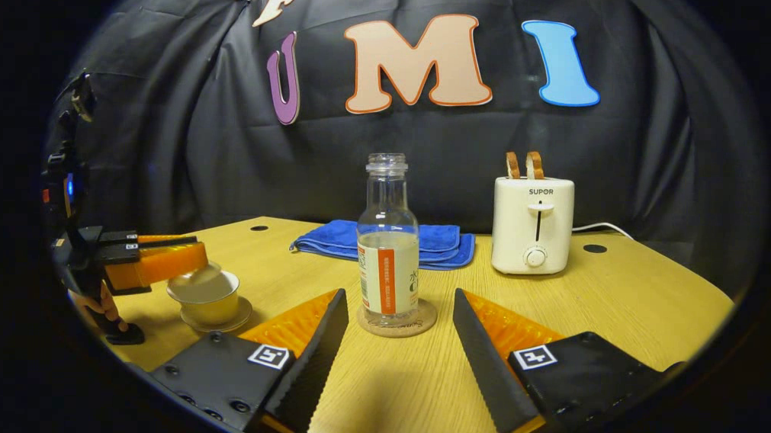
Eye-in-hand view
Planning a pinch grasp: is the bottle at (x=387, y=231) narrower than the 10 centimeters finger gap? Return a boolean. true
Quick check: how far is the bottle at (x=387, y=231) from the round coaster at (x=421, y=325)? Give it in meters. About 0.123 meters apart.
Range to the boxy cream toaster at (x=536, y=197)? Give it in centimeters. 29.1 centimeters.
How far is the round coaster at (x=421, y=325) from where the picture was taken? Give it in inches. Maybe 8.4 inches.
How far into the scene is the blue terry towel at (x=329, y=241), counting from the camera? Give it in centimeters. Its depth is about 46.2 centimeters.
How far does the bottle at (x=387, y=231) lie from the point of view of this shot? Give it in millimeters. The camera is 196 millimeters from the bottle at (x=387, y=231).
